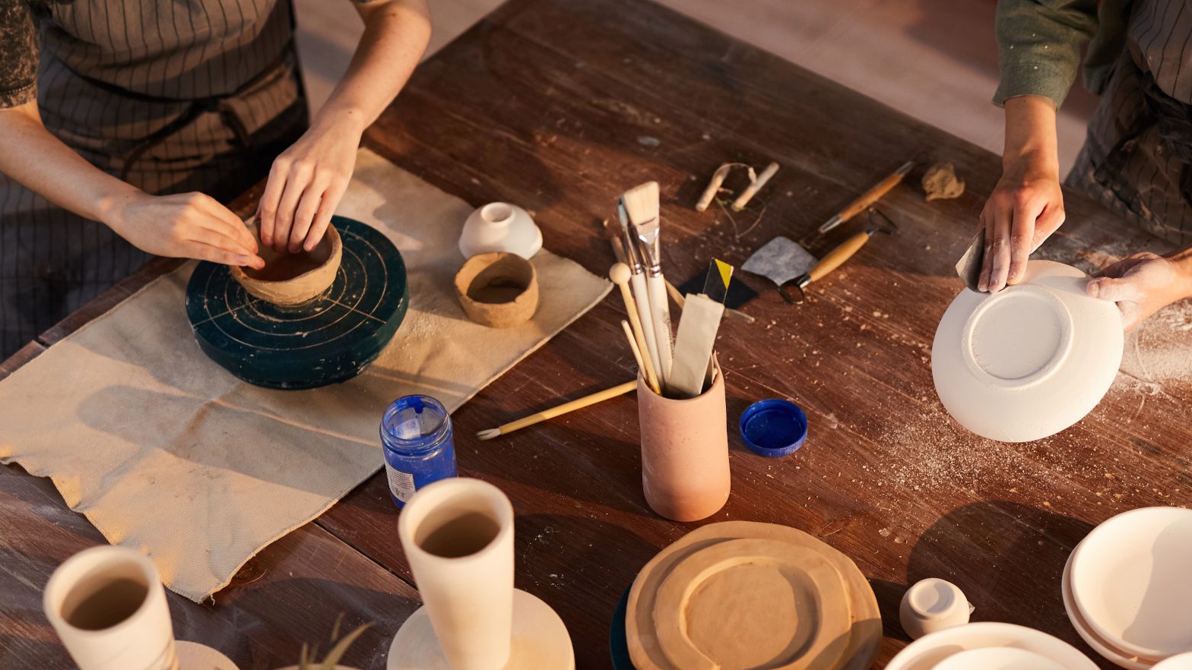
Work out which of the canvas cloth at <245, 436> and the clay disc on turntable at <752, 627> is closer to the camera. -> the clay disc on turntable
